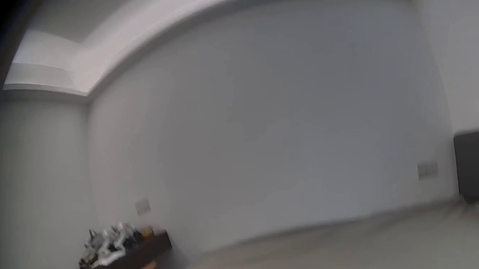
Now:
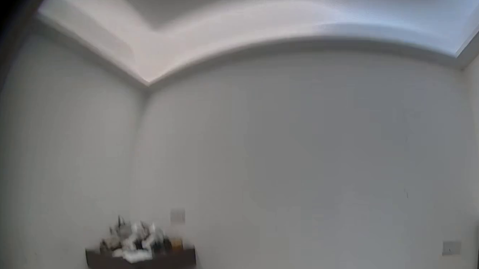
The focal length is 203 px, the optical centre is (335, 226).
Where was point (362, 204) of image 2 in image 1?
[323, 138]
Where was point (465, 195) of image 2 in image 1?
[432, 113]
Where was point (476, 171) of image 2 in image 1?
[440, 89]
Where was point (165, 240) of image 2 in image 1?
[135, 232]
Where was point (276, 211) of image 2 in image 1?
[235, 168]
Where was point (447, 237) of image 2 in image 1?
[421, 159]
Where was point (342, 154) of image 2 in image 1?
[291, 92]
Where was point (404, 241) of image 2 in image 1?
[375, 170]
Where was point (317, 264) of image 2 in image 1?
[288, 211]
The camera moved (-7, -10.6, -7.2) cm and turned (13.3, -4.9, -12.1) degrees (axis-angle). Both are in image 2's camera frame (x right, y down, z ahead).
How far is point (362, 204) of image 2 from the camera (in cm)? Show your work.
In image 1: (323, 138)
Lens distortion: too large to triangulate
Depth ≈ 137.2 cm
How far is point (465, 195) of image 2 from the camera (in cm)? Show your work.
In image 1: (432, 113)
Lens distortion: too large to triangulate
Depth ≈ 136.6 cm
